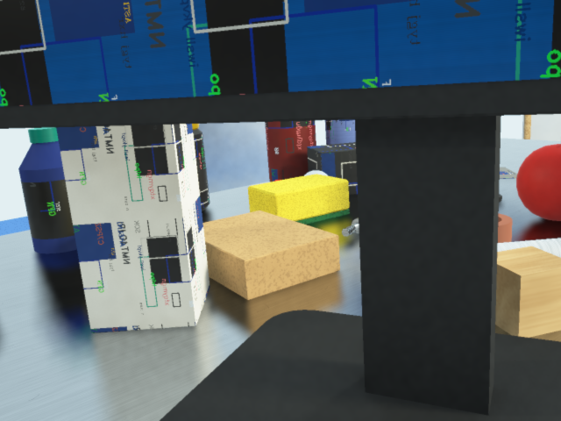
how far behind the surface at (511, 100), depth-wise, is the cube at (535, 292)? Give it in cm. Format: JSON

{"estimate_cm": 11.7}

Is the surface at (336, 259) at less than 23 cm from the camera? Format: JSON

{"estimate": false}

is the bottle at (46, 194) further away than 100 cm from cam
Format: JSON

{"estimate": false}

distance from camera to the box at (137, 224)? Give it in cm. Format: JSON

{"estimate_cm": 34.0}

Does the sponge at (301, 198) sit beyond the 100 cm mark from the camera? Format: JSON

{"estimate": false}

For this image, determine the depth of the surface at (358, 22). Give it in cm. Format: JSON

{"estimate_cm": 20.0}

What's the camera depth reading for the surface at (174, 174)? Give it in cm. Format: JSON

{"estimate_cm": 33.2}

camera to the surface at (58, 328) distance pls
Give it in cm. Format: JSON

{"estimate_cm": 37.1}

